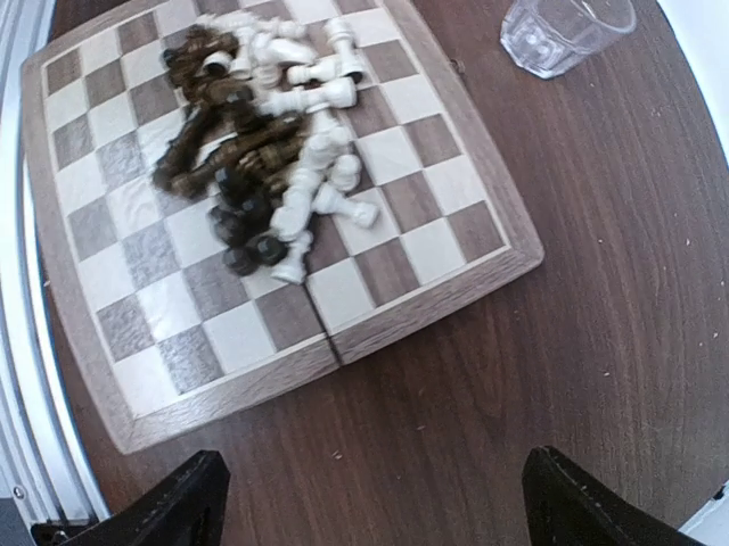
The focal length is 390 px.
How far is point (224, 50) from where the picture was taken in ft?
0.65

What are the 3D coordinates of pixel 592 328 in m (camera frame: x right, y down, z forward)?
(0.170, 0.044, 0.260)

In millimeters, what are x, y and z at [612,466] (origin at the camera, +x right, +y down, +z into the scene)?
(207, 168, 256)

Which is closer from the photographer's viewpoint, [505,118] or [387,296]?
[387,296]

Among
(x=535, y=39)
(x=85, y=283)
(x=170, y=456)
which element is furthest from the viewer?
(x=535, y=39)

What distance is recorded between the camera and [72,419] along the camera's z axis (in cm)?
18.9

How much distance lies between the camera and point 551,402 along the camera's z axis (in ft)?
0.81

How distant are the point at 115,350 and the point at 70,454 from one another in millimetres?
101

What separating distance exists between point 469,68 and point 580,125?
0.349ft

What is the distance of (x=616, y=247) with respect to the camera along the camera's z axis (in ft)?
0.89

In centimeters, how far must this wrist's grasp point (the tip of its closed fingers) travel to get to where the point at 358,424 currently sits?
13.8

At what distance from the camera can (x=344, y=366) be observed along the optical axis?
0.738ft

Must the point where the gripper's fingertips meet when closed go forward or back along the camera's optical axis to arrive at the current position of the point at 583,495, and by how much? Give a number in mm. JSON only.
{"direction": "back", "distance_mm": 27}

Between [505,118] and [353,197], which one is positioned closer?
[353,197]

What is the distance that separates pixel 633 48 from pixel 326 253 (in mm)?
406

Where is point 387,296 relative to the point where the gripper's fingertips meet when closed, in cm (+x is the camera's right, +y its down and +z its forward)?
(0.8, -4.0, 11.6)

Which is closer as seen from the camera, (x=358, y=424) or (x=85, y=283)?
(x=85, y=283)

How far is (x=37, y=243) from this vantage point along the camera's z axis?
19.4 centimetres

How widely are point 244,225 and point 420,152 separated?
0.11 metres

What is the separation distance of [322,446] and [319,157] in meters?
0.17

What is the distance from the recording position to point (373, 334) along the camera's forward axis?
0.20 meters

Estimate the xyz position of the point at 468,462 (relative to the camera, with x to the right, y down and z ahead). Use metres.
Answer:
(0.066, 0.130, 0.234)

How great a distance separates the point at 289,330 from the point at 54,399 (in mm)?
177

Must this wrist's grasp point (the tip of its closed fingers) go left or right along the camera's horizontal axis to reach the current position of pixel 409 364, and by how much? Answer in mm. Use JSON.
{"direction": "right", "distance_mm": 22}

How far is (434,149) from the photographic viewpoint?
8.68 inches

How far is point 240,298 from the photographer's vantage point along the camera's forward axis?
19.4 centimetres

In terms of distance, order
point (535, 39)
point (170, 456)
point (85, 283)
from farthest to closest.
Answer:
point (535, 39)
point (170, 456)
point (85, 283)
